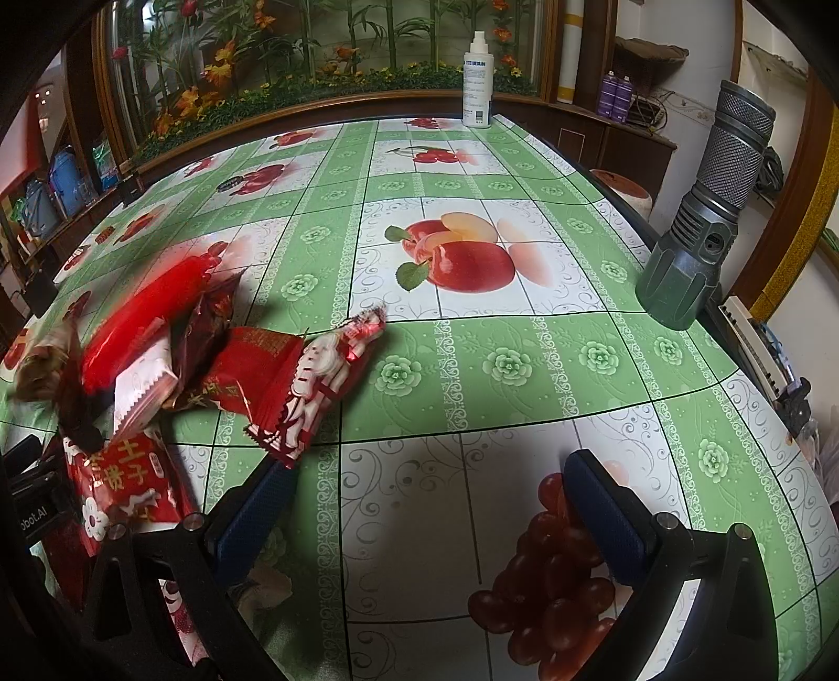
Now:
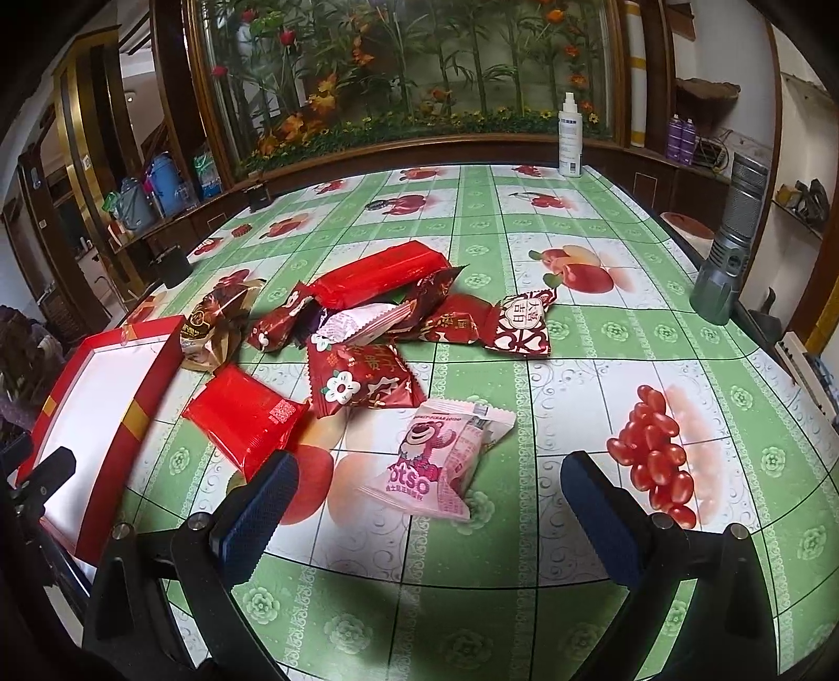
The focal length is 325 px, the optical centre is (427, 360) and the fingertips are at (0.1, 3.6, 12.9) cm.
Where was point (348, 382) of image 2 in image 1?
[95, 512]
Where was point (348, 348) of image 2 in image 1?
[89, 461]
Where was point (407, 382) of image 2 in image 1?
[167, 491]
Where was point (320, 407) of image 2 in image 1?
[85, 540]
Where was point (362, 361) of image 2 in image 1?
[103, 479]
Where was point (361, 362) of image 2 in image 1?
[102, 481]
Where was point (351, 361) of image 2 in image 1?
[93, 480]
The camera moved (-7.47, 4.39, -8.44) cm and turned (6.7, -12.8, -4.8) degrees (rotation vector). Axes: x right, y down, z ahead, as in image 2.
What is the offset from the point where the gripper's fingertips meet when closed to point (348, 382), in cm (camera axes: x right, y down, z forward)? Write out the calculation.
Match in image 1: (95, 512)
Lens distortion: too large to triangulate
Estimated depth ~ 16.7 cm
Right of the camera = (x - centre x) * depth / focal length = (348 - 427) * 16.7 / 325 = -4.1 cm
Down from the camera = (y - centre y) * depth / focal length = (382 - 360) * 16.7 / 325 = 1.1 cm
From the fingertips = (right, down, depth) - fingertips = (-4.1, 1.1, 16.7) - (0.1, 3.6, 12.9) = (-4.2, -2.5, 3.8) cm
Between the fingers? no
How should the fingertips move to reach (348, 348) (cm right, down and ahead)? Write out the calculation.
Match in image 1: (89, 461)
Lens distortion: too large to triangulate
Estimated depth ~ 17.9 cm
Right of the camera ~ -4.5 cm
Down from the camera ~ -0.7 cm
From the fingertips = (right, down, depth) - fingertips = (-4.5, -0.7, 17.9) - (0.1, 3.6, 12.9) = (-4.6, -4.3, 5.0) cm
Between the fingers? no
